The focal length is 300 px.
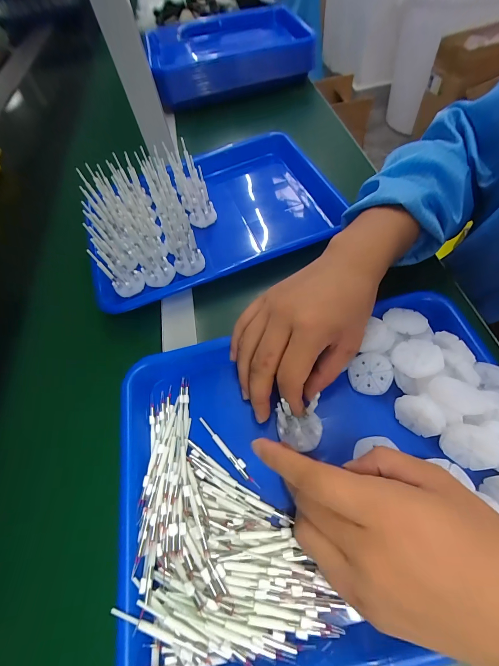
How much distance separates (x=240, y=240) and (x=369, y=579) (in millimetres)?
377

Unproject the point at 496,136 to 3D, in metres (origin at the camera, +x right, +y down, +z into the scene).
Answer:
(0.222, -0.177, 0.265)

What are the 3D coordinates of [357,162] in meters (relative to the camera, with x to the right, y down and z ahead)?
(0.270, -0.427, 0.739)

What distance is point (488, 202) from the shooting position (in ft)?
0.960

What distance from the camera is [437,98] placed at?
132.4cm

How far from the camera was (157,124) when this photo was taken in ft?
1.510

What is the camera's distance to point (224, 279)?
36.3 centimetres

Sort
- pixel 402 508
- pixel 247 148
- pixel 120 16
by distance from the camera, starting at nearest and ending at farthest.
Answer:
pixel 402 508 < pixel 120 16 < pixel 247 148

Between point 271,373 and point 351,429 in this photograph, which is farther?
point 351,429

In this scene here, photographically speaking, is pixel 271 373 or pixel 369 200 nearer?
pixel 271 373

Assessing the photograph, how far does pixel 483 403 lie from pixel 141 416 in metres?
0.287

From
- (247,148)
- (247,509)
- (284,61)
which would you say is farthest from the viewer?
(284,61)

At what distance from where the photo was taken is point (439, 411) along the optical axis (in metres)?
0.228

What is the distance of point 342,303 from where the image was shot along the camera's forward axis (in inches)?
9.38

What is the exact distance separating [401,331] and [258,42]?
2.582 feet

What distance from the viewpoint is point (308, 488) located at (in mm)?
183

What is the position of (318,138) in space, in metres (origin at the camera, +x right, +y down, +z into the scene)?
(0.154, -0.434, 0.658)

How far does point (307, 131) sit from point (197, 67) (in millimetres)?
243

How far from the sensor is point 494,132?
267 mm

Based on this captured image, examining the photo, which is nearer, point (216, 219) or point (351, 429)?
point (351, 429)

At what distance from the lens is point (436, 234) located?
284 mm

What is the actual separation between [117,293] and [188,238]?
113 mm

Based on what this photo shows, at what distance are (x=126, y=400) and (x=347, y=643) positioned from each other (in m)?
0.243
